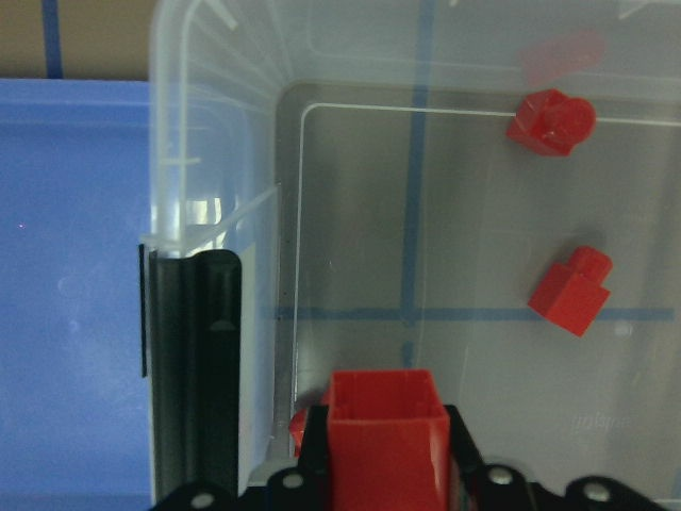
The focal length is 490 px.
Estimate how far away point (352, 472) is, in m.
0.13
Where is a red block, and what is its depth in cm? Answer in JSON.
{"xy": [570, 297], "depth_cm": 32.2}
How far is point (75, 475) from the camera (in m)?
0.38
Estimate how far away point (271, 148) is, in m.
0.32
